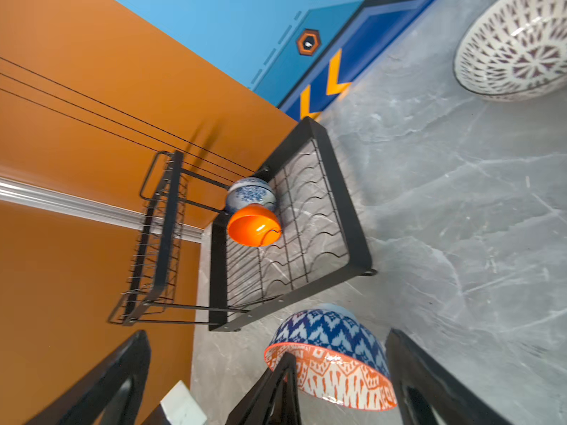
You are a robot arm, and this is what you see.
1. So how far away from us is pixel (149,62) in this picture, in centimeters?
Maybe 42.5 centimeters.
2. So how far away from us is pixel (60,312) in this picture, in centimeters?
Maybe 60.9 centimeters.
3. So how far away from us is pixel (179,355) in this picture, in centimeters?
Maybe 74.9 centimeters.
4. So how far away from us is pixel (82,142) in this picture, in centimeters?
Maybe 54.7 centimeters.
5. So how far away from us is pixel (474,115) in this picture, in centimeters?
Maybe 30.5 centimeters.
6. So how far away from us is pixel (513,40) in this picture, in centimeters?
Maybe 27.3 centimeters.
